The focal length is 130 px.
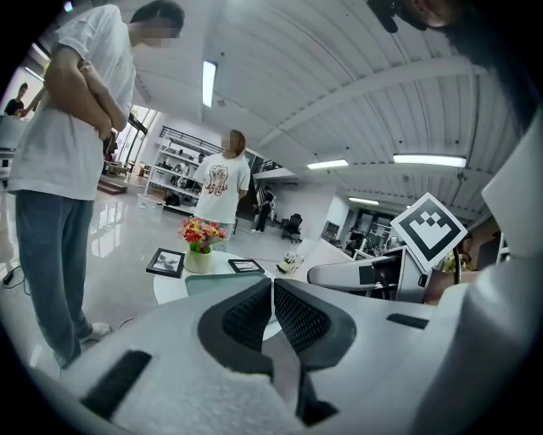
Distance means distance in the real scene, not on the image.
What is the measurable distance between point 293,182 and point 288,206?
1.13m

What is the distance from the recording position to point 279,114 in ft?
7.42

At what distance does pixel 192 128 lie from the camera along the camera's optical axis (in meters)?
3.50

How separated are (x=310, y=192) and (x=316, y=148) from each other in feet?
7.71

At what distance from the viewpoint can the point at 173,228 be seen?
6.698 feet

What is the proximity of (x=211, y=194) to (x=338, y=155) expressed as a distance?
3330 millimetres

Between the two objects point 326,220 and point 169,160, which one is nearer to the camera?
point 169,160

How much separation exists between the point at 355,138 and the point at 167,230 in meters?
3.98

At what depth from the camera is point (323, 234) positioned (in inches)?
184.20

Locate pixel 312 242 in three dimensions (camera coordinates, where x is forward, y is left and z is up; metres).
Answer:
(1.289, -0.425, -0.277)

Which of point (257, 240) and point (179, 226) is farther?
point (257, 240)

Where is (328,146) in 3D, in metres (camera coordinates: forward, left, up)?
(2.790, -1.401, 1.715)

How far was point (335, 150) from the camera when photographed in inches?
111.71

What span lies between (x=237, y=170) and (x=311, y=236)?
4.37 metres

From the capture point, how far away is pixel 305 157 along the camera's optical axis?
12.242 feet

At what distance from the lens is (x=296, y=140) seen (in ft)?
9.90

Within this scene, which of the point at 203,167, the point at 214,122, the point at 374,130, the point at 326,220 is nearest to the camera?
the point at 203,167

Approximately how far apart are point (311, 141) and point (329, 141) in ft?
1.52

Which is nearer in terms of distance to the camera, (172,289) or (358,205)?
(172,289)

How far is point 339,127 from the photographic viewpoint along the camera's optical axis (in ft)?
6.55

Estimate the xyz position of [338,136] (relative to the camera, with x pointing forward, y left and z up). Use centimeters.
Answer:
(227.4, -141.3, 168.3)

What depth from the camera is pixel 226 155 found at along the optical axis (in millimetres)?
1082

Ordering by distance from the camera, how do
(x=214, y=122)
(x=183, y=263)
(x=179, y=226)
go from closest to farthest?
(x=183, y=263) < (x=179, y=226) < (x=214, y=122)
